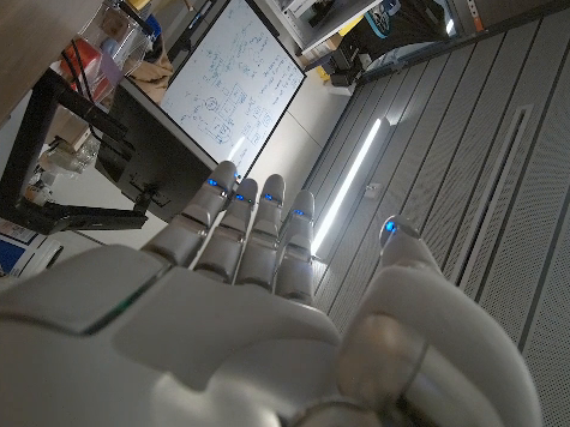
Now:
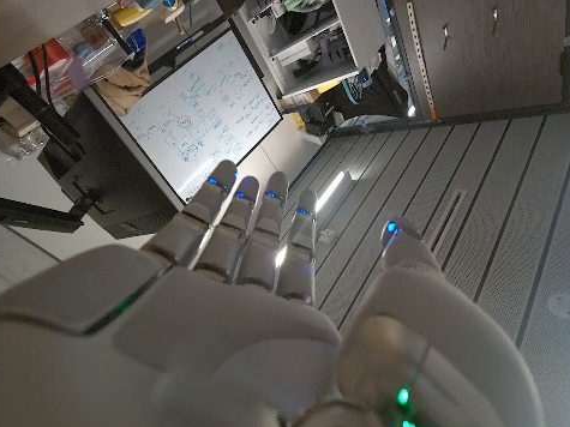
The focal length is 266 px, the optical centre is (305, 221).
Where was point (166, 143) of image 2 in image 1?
[199, 129]
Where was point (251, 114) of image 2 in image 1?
[273, 79]
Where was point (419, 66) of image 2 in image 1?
out of view
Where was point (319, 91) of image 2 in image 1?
[341, 34]
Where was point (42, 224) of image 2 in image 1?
[114, 225]
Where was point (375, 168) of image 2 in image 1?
[414, 106]
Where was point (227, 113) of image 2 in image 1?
[250, 84]
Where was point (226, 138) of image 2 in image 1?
[253, 111]
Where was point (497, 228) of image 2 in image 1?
out of view
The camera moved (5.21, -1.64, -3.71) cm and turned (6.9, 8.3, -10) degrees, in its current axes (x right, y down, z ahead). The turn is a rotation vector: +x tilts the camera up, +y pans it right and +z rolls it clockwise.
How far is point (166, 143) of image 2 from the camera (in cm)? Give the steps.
In image 1: (199, 129)
Lens distortion: small, but non-square pixels can throw off triangulation
Depth by eye: about 191.6 cm
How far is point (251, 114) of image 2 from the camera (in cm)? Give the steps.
In image 1: (273, 79)
Lens distortion: small, but non-square pixels can throw off triangulation
Depth by eye: about 229.9 cm
